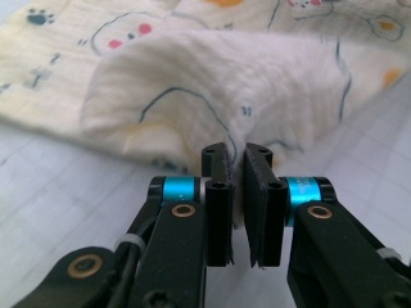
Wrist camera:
(1) How far away from the viewer does the cloth @ [211, 83] sit, in mm? No need to be exact. Just the number.
Solution: 103
(2) Figure out whether the spot at [195, 136] or the spot at [383, 165] is nearer the camera.
Solution: spot at [195, 136]
(3) What's the distance to the spot at [58, 53] from the camera position, in mm? No need to be exact. Just the number.
Solution: 164
(4) Tell me the distance from the viewpoint to the spot at [58, 131]. (in mm) No need to be exact. Just the number.
Solution: 135
(5) Measured from the camera, is the spot at [318, 238] farther than the spot at [31, 267]? Answer yes or no.
Solution: no
(6) Estimate the camera's range to the spot at [8, 272]. (in mm) No need to be exact. Just the number.
Solution: 102
